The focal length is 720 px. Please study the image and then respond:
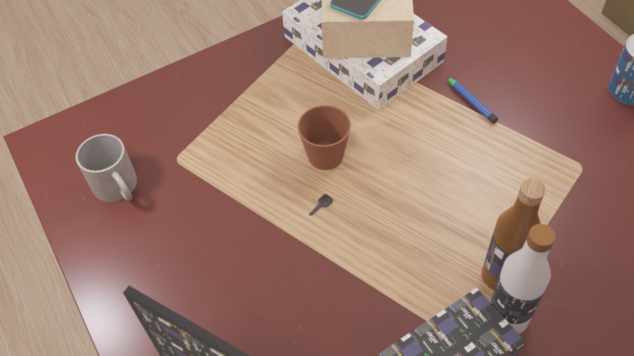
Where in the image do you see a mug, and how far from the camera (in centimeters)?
(102, 158), 120.5 centimeters

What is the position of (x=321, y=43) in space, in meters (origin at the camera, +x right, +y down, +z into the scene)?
(0.008, -0.241, 1.291)

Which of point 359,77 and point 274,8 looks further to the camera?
point 274,8

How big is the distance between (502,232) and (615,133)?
40.2 centimetres

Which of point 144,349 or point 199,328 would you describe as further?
point 144,349

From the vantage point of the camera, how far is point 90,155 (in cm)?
117.9

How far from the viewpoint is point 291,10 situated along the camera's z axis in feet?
4.384

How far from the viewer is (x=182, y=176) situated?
47.63 inches

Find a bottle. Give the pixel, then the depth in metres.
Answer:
(524, 278), 0.902 metres

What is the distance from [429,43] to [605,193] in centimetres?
38.8

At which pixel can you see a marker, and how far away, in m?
(473, 101), 1.261 m

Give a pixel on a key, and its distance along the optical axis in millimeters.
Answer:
(322, 203), 1163 millimeters

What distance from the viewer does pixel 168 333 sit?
2.025ft

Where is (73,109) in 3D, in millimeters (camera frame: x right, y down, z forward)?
(-439, -123, 1306)

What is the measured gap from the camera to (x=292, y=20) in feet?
4.344

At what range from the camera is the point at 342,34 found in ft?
3.985

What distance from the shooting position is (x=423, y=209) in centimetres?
115.2

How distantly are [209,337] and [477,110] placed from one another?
2.703 ft

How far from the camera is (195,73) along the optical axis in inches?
52.97

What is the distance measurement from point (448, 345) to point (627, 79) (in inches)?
22.91

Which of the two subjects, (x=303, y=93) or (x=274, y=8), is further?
(x=274, y=8)
